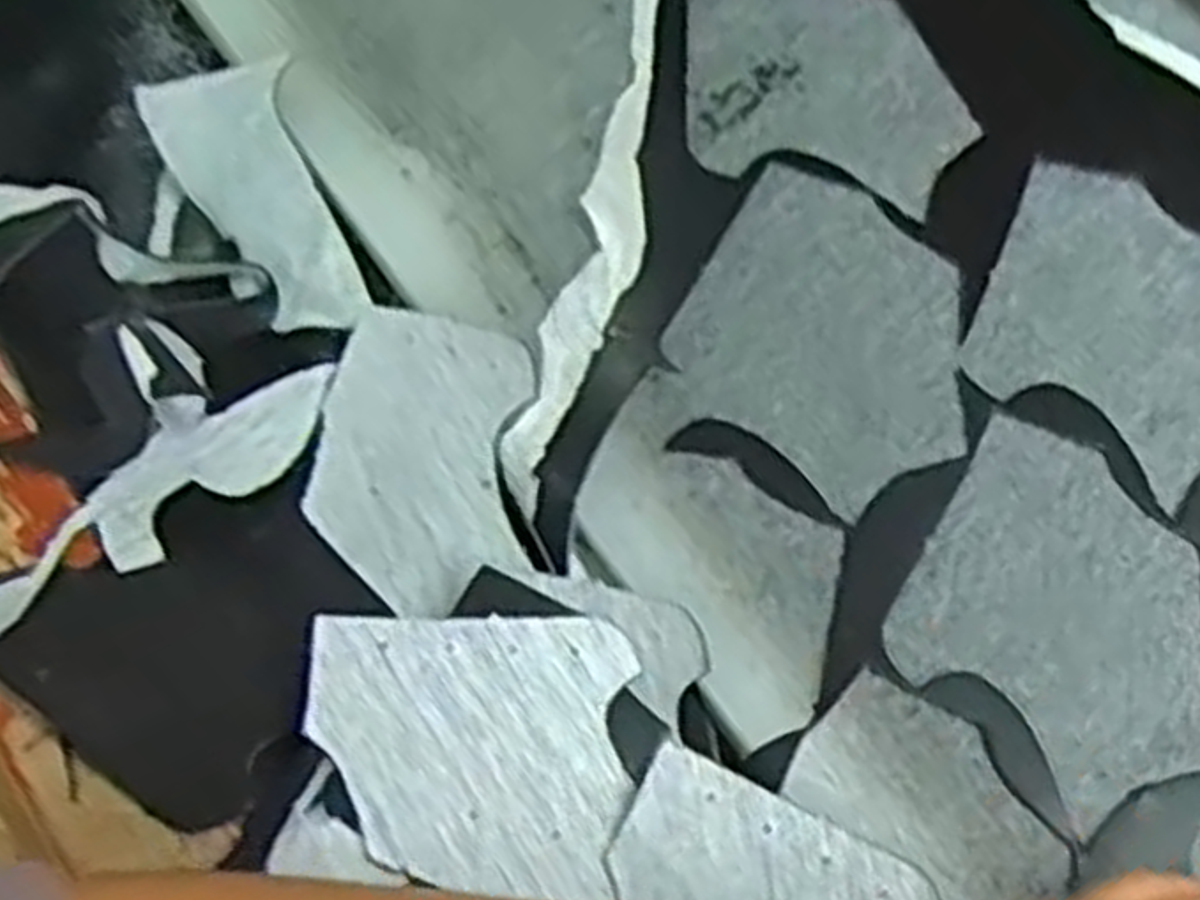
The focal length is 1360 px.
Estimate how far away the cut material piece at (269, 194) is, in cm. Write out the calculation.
Opposite edges: (207, 74), (299, 328)
Real span ≈ 10.6 cm
Span in the image = √((299 - 207)² + (328 - 74)²) = 270 px
Depth = focal length × real span / span in the image = 1360 × 10.6 / 270 = 53.4 cm
